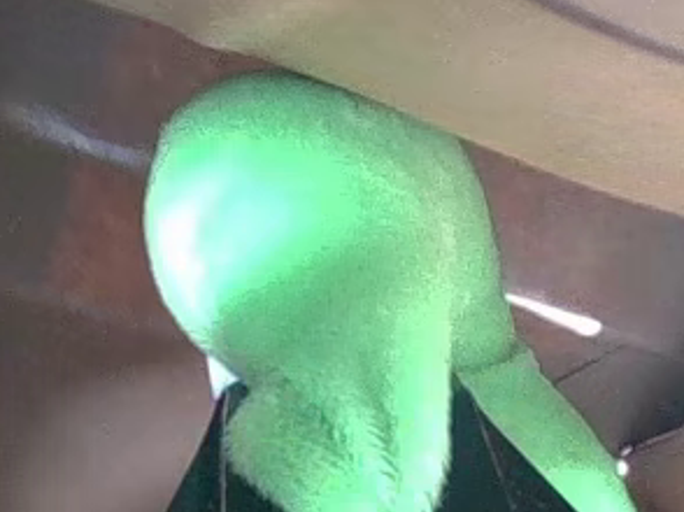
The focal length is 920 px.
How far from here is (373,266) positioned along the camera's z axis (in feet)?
0.258

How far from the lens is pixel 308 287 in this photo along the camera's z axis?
0.079 meters

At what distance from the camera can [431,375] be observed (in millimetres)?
75

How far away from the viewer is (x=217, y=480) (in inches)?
2.83

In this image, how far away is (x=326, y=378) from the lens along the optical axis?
0.073 metres

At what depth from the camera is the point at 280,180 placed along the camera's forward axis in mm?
82

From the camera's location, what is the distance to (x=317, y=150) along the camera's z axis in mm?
83
